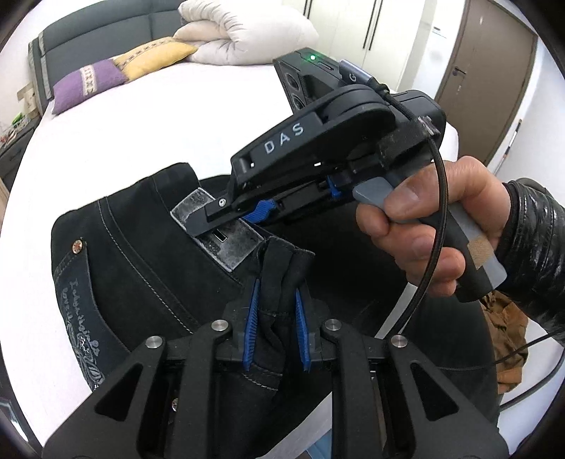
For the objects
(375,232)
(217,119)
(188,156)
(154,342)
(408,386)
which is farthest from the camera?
(217,119)

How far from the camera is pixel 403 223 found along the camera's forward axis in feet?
0.30

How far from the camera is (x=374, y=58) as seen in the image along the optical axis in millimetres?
1652

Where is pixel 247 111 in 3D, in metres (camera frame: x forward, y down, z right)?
(0.449, -0.269, -0.065)

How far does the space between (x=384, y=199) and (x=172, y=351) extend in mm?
111

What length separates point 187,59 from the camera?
798mm

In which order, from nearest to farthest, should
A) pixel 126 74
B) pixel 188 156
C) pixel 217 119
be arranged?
pixel 188 156 < pixel 217 119 < pixel 126 74

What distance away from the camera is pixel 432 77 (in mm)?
1704

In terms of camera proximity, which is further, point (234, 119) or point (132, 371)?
point (234, 119)

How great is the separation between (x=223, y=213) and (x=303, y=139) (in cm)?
7.7

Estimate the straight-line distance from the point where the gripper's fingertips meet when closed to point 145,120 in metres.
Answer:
0.50

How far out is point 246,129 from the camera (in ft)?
1.30

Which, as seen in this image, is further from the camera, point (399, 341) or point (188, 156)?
point (188, 156)

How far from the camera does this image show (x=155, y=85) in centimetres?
58.6

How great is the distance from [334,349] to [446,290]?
0.07 m

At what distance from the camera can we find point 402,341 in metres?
0.06

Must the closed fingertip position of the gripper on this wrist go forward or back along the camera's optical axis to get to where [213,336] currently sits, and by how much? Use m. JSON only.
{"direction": "back", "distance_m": 0.060}

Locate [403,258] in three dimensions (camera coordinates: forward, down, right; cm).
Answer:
(9.4, 1.4, 6.2)

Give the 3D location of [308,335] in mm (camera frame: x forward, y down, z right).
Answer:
(76, 40, 12)

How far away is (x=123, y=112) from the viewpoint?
0.44m

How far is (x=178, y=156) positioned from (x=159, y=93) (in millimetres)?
425

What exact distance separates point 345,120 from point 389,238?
5.9cm

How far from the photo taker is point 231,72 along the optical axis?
0.70 meters

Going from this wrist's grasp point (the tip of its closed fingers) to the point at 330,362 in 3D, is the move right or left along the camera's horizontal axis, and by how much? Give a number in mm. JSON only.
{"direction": "right", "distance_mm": 19}

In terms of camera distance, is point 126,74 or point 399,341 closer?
point 399,341

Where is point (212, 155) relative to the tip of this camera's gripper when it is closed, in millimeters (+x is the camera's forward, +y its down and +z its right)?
(199, -154, -102)

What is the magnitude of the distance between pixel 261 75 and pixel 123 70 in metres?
0.73
